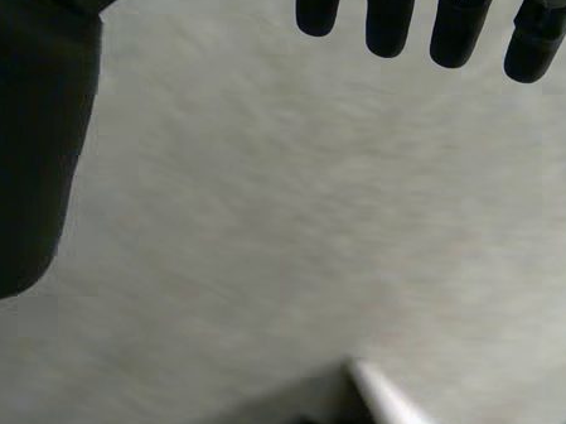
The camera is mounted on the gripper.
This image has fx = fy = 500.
<question>The point at x=323, y=282 is how far from the camera? Use millimetres. Use a full sentence.</question>
<answer>Along the camera's viewing axis, the point at x=323, y=282 is 975 mm out.</answer>
<question>Is the point at x=233, y=211 less than 300 mm away from where the picture was taken?</question>
<answer>No.</answer>
<question>Which object has the greater depth, the point at x=246, y=198 or the point at x=264, y=303? Use a full sentence.</question>
<answer>For the point at x=246, y=198 versus the point at x=264, y=303, the deeper object is the point at x=264, y=303.</answer>
<question>Can you tell how far the point at x=478, y=270 is from the camera? Use millimetres. Use a full sentence.</question>
<answer>Looking through the camera, the point at x=478, y=270 is about 1095 mm away.</answer>
<question>Need depth of the point at x=250, y=11 from the camera. Use millimetres. Use a full sentence.</question>
<answer>In this image, the depth of the point at x=250, y=11 is roughly 664 mm.</answer>
